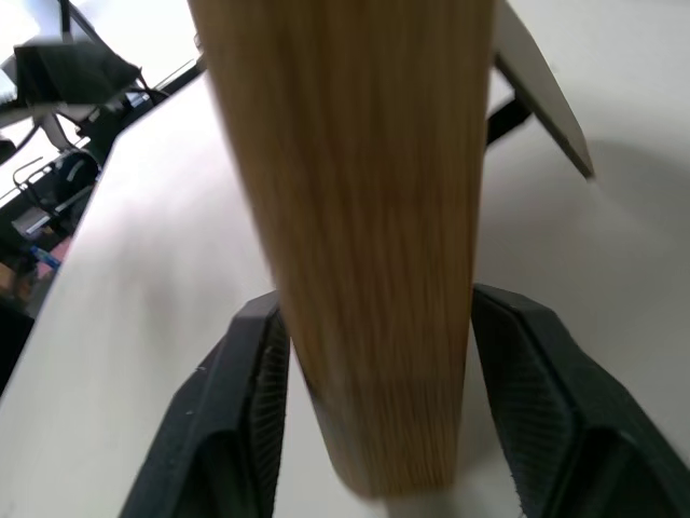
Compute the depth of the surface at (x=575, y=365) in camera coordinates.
6.4 centimeters, roughly.
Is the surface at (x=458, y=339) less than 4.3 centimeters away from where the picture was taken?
No.
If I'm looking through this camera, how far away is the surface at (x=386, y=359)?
Depth: 7.6 centimeters.
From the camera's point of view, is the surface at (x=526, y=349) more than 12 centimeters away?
No.
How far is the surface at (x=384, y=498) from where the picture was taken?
Approximately 10.4 centimeters.
